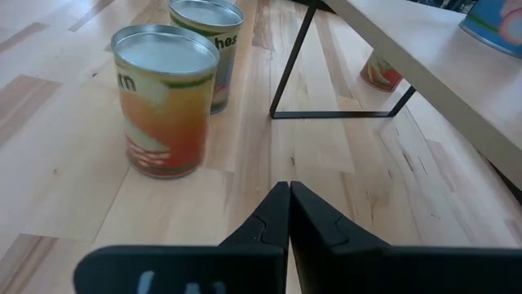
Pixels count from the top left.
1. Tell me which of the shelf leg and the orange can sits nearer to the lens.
the orange can
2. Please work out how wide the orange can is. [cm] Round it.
roughly 6 centimetres
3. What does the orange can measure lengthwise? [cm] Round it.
roughly 11 centimetres
